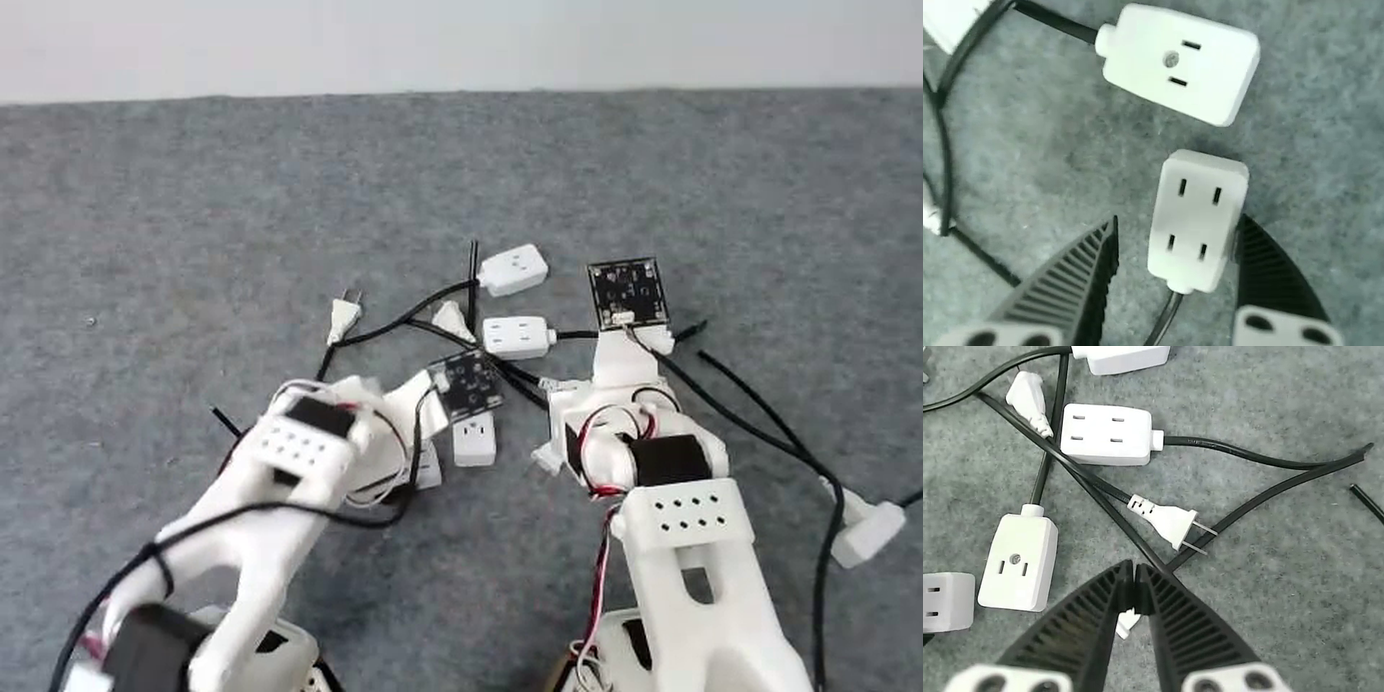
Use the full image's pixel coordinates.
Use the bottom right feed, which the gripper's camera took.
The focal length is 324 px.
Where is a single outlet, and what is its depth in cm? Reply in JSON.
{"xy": [1018, 562], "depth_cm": 17.1}
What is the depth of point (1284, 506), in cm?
19.2
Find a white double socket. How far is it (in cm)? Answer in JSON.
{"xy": [1107, 433], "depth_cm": 18.1}
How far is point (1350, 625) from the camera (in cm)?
18.1
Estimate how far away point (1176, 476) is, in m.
0.196
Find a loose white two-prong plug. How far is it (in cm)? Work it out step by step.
Pixel: (1168, 520)
Edges: (1159, 535), (1182, 509)
Apparent size = √((1182 − 1159)² + (535 − 509)²) = 35 px
True size ≈ 1.9 cm
Distance from the camera = focal length × true size / apparent size = 324 × 1.9 / 35 = 17.6 cm
